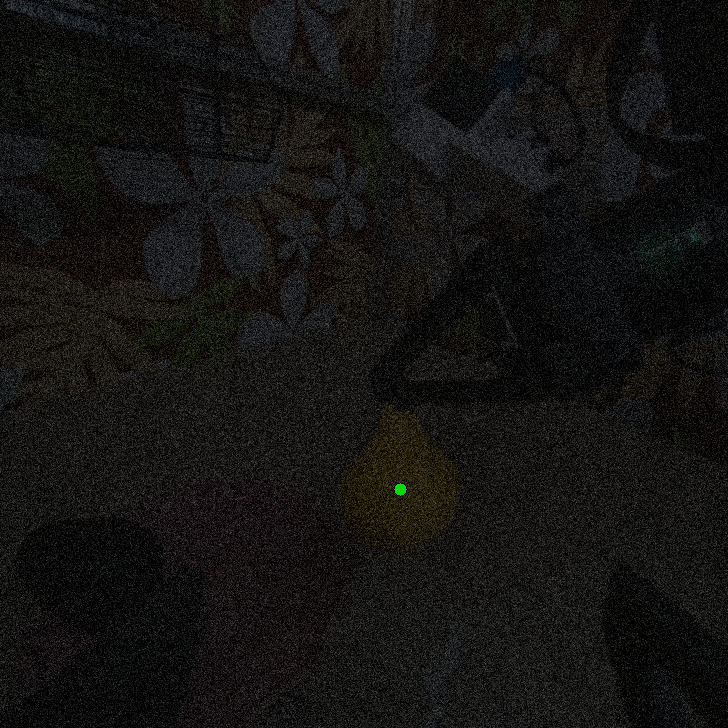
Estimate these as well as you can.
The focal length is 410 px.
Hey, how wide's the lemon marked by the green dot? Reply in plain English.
Just about 0.051 m.

